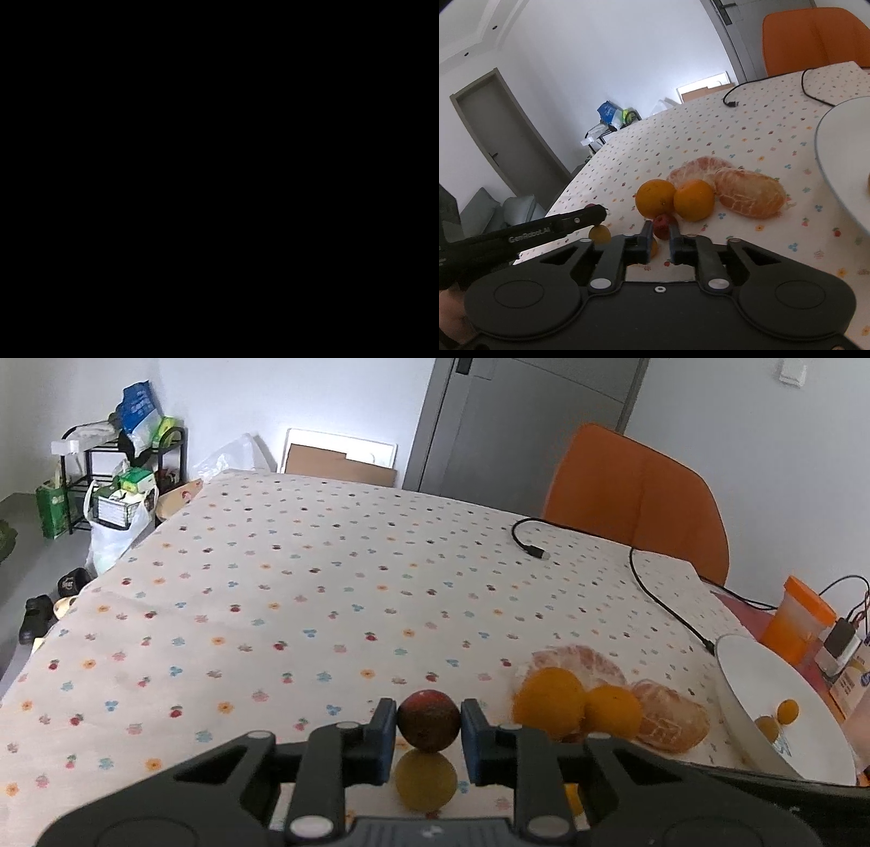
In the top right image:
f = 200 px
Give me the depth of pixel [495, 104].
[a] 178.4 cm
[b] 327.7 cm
[a]
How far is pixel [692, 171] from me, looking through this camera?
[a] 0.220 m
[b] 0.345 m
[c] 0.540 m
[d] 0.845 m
[a]
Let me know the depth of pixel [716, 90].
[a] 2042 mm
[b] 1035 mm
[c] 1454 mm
[c]
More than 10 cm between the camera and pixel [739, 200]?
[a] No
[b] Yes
[b]
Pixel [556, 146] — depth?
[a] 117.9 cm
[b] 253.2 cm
[b]
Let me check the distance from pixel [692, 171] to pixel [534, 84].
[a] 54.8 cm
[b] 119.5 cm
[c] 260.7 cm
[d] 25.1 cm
[c]
